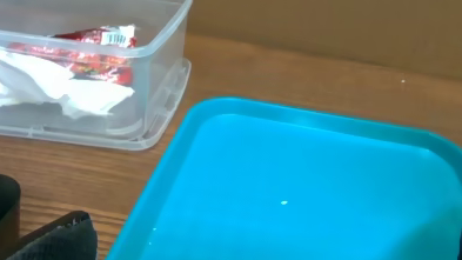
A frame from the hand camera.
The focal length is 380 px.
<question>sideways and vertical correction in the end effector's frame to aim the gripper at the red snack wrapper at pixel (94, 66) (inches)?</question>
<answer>left 6.1 in, down 1.8 in</answer>
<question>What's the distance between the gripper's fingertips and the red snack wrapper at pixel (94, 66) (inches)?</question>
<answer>11.0 in</answer>
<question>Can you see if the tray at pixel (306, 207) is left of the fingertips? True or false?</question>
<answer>false</answer>
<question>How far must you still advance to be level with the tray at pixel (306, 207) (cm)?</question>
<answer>18.1 cm</answer>
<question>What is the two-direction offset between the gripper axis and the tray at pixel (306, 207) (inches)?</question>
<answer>right 0.9 in, down 6.1 in</answer>
